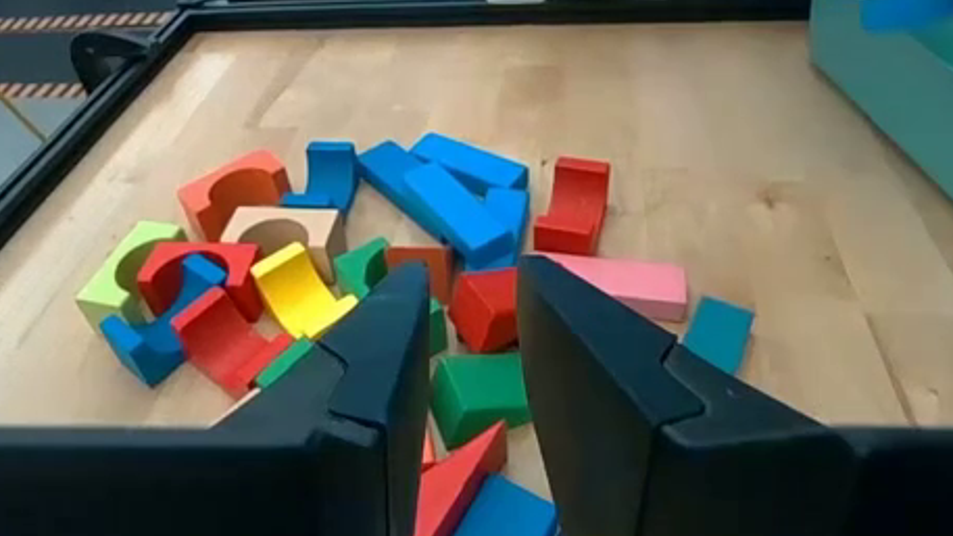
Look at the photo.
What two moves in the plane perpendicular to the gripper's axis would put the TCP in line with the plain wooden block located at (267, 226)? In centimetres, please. left by 9.0 centimetres, down by 9.5 centimetres
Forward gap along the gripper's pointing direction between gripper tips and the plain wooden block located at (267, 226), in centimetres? about 24.7 centimetres
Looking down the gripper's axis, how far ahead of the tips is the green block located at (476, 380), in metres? about 0.148 metres
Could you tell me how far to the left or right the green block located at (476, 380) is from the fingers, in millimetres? right by 18 millimetres
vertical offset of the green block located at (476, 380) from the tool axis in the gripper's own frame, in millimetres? down by 124 millimetres
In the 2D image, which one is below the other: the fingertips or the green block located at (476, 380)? the green block located at (476, 380)
